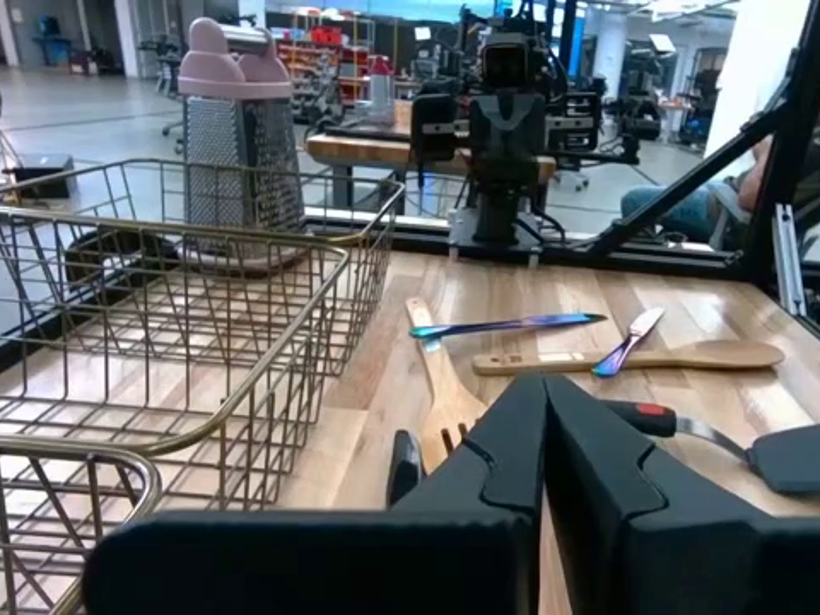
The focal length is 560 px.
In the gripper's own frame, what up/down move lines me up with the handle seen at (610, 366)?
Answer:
The gripper should go 16.2 cm down.
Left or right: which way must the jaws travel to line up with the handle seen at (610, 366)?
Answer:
That's right.
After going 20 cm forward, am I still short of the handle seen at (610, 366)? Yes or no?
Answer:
yes
